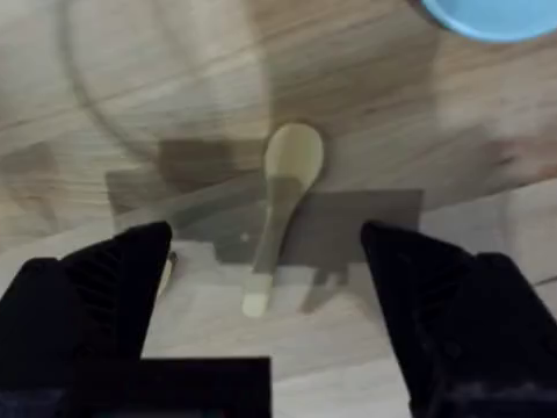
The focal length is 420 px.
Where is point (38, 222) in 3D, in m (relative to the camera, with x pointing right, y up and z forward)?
(-0.121, -0.007, 0.211)

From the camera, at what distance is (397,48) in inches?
6.57

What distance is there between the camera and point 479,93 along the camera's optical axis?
17.5 cm

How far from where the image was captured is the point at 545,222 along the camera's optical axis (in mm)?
203

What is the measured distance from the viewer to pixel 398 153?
7.41 inches

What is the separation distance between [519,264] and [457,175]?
0.062 meters

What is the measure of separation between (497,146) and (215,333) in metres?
0.174

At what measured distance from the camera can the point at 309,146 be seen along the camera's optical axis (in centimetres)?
18.7

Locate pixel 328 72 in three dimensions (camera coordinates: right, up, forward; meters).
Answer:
(0.020, 0.055, 0.172)

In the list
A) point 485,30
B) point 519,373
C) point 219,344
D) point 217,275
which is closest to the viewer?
point 519,373

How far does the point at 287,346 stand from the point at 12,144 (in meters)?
0.177

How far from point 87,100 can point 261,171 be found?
0.268 ft

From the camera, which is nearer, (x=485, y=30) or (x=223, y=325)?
(x=485, y=30)

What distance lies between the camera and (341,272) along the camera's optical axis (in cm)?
22.1

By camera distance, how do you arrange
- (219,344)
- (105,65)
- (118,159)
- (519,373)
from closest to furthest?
1. (519,373)
2. (105,65)
3. (118,159)
4. (219,344)

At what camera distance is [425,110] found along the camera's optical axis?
17.9 centimetres

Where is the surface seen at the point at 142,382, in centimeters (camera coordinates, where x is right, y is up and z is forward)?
(-3.9, -5.0, 12.1)

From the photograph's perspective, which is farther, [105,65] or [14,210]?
[14,210]

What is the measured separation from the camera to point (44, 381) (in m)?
0.130

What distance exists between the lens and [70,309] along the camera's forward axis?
0.517 feet

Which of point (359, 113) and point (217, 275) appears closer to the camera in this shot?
point (359, 113)

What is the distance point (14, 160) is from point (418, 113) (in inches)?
7.24

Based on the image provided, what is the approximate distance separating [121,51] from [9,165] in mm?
81
